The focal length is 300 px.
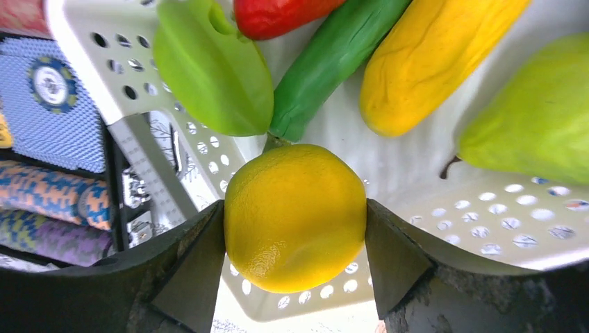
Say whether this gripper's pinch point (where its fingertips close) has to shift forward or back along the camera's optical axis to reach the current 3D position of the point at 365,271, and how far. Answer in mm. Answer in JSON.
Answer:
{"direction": "forward", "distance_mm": 30}

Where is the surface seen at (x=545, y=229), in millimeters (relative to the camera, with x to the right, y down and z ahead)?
(119, 28, 142)

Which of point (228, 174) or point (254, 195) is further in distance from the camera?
point (228, 174)

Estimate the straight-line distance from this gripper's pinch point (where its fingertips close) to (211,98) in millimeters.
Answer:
74

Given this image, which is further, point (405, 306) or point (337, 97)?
point (337, 97)

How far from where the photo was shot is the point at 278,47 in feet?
0.664

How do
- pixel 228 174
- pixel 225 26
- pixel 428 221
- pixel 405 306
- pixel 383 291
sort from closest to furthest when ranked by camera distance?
pixel 405 306 → pixel 383 291 → pixel 225 26 → pixel 428 221 → pixel 228 174

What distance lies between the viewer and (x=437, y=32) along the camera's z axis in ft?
0.454

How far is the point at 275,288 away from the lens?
4.91 inches

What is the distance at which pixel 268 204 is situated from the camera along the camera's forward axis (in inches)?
4.71

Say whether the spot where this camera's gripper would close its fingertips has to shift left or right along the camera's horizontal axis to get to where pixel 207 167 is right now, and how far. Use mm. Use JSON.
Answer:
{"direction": "left", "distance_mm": 58}

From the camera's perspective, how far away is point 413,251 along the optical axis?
8.3 centimetres

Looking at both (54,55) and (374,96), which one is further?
(54,55)

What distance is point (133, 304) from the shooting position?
0.200ft

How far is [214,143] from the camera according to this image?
211 millimetres

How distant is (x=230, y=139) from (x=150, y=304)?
0.169m

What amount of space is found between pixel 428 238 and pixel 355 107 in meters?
0.129

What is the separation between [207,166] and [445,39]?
0.151 m

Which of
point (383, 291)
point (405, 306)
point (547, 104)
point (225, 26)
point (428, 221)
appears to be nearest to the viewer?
point (405, 306)

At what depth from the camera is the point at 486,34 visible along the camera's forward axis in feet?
0.447

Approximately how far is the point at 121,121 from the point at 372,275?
0.143 meters

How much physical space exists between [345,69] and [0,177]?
28.7 cm

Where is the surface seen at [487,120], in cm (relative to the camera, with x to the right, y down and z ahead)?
(10.6, -2.8, 16.6)

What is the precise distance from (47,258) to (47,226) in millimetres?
38

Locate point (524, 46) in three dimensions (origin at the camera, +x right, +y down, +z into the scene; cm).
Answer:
(13.2, -7.2, 17.2)

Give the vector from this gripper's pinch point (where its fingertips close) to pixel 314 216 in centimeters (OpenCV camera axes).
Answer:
(0.8, 0.0, -3.0)

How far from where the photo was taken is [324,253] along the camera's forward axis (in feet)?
0.404
